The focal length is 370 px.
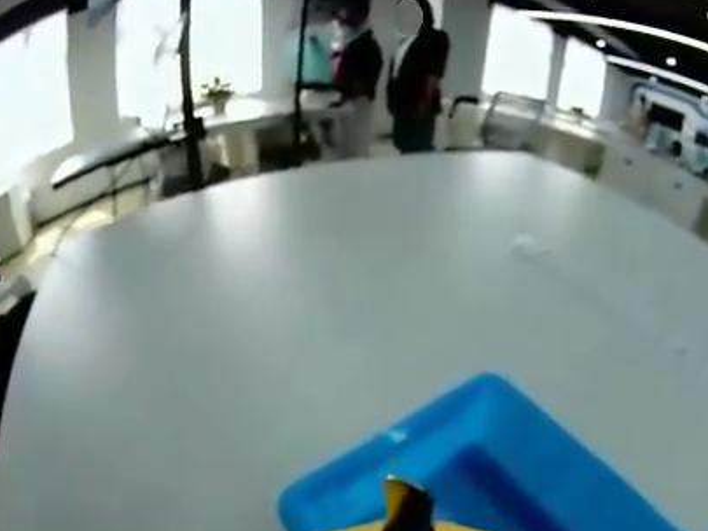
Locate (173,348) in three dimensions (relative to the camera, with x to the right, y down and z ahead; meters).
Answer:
(-0.150, 0.061, 0.274)

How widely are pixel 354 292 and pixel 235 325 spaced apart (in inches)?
4.32

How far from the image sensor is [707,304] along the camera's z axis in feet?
1.071

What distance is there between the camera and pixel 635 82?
4.020 meters

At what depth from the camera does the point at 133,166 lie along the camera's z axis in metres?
2.969

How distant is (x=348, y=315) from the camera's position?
0.305 meters

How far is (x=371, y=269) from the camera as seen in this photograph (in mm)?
368

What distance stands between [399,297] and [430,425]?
0.567 feet

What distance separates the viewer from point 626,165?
1.900 meters

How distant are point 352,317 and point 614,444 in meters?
0.225

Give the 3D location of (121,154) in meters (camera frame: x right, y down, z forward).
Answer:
(-0.455, -0.238, 0.599)

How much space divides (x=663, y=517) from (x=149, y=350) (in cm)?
35.9

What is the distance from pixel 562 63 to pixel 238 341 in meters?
5.386

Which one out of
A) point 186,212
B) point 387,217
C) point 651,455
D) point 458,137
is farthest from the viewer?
point 458,137

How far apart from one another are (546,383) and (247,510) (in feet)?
0.714

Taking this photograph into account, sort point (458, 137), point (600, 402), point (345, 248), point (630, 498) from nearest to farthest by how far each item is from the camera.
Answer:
point (630, 498) → point (600, 402) → point (345, 248) → point (458, 137)

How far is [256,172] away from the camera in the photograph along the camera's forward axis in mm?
2406

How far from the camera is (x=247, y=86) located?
3244mm

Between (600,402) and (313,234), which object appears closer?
(600,402)

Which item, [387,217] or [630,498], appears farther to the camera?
[387,217]

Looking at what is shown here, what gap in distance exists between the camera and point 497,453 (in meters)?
0.168

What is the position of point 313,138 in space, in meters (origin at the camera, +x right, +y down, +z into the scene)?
(-0.253, -0.762, 2.116)

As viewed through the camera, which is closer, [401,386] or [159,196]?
[401,386]
